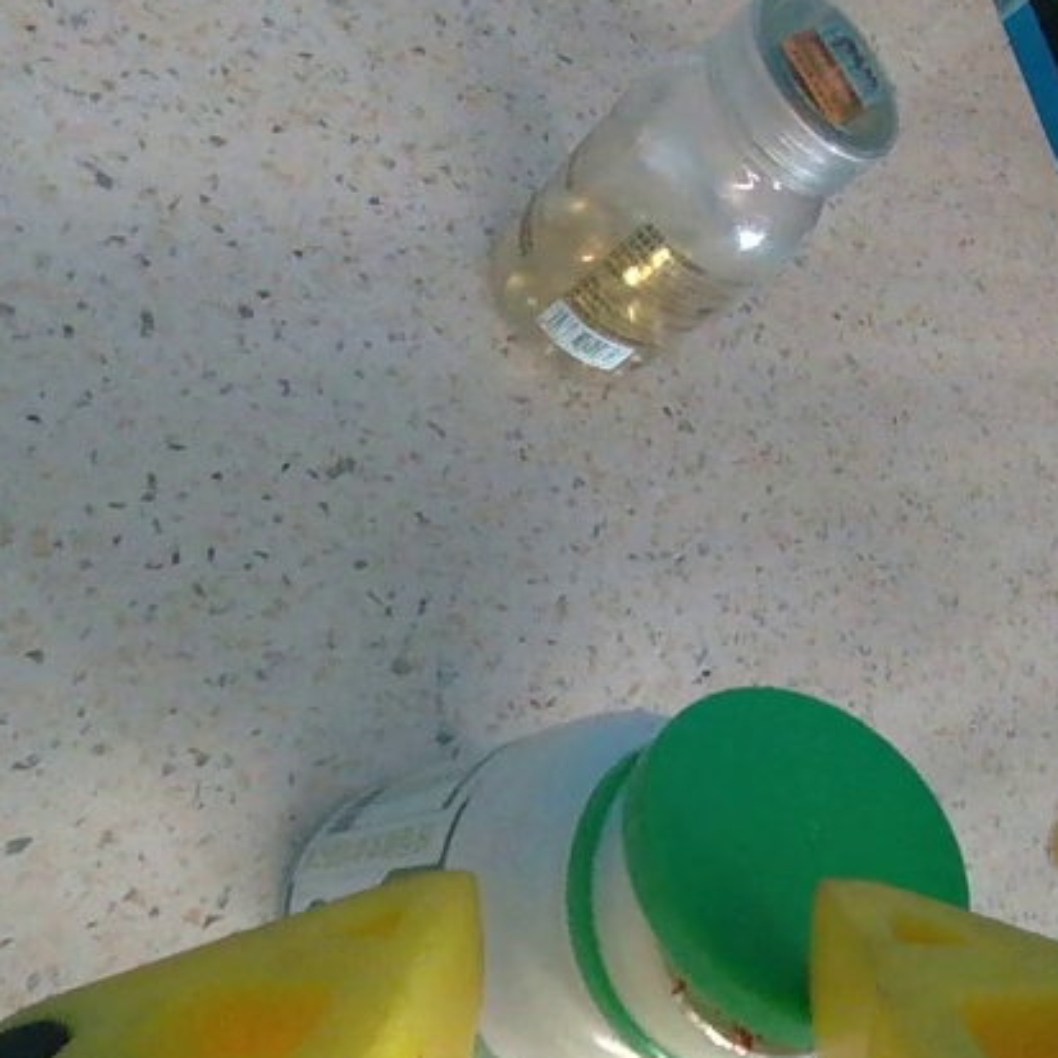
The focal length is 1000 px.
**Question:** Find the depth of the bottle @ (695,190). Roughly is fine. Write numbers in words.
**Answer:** Twenty centimetres

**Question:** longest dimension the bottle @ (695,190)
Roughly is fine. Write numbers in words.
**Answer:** Ten centimetres

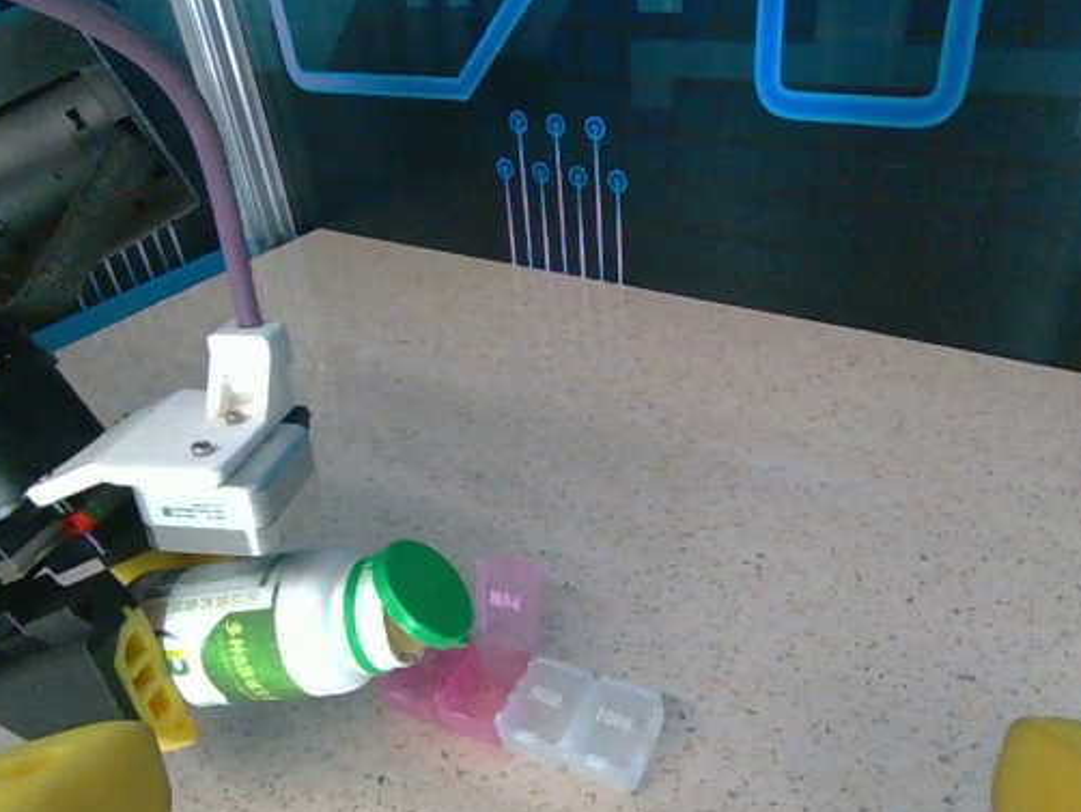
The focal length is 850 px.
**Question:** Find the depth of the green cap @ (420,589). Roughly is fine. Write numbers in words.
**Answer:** Twenty-seven centimetres

